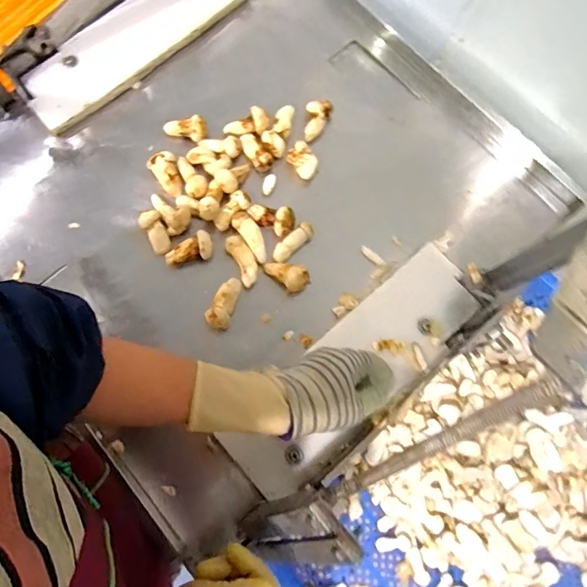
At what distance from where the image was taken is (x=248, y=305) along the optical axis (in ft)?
1.765

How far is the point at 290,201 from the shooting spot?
1.861ft

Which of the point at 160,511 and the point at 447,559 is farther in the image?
the point at 447,559

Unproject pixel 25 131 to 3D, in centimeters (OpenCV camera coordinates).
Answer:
(-32.9, -20.0, 54.5)

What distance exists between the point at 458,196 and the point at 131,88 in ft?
1.389

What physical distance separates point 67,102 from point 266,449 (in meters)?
0.465

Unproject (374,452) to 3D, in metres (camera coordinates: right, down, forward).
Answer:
(0.115, 0.230, 0.713)

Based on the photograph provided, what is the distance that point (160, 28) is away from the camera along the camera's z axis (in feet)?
1.904

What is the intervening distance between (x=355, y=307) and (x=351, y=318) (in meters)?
0.014

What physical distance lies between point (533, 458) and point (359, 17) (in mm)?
635

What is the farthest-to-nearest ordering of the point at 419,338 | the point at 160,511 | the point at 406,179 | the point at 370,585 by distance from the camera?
1. the point at 370,585
2. the point at 406,179
3. the point at 419,338
4. the point at 160,511

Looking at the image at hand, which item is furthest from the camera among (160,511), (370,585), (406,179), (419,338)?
(370,585)

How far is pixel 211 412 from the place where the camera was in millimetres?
377

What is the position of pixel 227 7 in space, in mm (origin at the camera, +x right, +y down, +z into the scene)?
(-87, -378, 602)

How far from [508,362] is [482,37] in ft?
1.528

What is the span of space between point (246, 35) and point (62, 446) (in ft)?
1.744

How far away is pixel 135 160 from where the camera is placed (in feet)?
1.843

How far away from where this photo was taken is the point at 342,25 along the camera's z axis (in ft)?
2.008

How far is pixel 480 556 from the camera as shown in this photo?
2.252ft

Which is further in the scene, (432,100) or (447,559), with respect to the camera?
(447,559)

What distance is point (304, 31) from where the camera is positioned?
0.609 m

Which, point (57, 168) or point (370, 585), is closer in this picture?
point (57, 168)

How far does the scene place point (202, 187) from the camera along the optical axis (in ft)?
1.752
